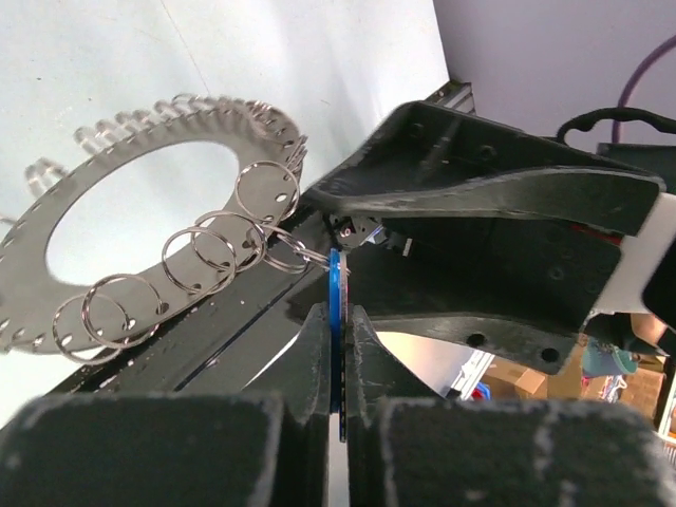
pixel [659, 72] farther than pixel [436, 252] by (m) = 0.395
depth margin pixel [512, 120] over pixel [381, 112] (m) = 0.139
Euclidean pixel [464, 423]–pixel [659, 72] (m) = 0.758
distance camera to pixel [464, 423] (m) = 0.033
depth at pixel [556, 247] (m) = 0.183
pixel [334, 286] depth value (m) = 0.124
